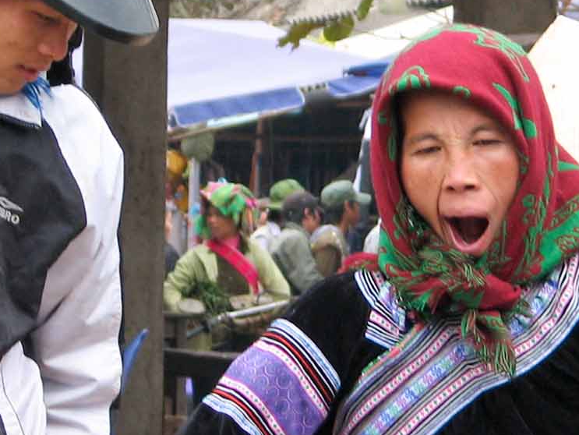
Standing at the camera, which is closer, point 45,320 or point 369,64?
point 45,320

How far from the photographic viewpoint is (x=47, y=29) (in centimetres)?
278

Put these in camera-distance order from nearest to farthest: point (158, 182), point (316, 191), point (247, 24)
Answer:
1. point (158, 182)
2. point (247, 24)
3. point (316, 191)

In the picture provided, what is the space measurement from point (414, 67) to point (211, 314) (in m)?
9.44

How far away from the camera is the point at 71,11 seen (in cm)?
269

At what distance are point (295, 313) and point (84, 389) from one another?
0.43m

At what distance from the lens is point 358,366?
2604 millimetres

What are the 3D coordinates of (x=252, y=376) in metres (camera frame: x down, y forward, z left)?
(0.24, 2.57, 0.05)

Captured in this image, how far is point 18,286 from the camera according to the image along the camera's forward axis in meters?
2.73

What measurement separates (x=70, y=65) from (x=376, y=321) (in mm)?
763

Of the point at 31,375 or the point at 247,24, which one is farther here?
the point at 247,24

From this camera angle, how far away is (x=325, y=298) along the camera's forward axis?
8.64 ft

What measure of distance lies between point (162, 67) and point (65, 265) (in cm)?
547

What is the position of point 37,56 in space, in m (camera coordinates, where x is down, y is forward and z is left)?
(-0.26, 2.79, 0.40)

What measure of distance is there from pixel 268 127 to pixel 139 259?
14.8 metres

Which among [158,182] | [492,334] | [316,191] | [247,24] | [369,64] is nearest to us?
[492,334]

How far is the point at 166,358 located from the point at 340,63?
833 centimetres

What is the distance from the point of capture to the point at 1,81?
2.78m

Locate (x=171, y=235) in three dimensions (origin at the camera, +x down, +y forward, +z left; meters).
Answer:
(0.22, 20.45, 1.39)

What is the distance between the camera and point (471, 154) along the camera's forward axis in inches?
100

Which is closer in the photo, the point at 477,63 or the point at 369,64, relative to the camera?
the point at 477,63

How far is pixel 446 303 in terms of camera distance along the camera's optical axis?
2.55 m

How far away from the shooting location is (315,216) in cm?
1573
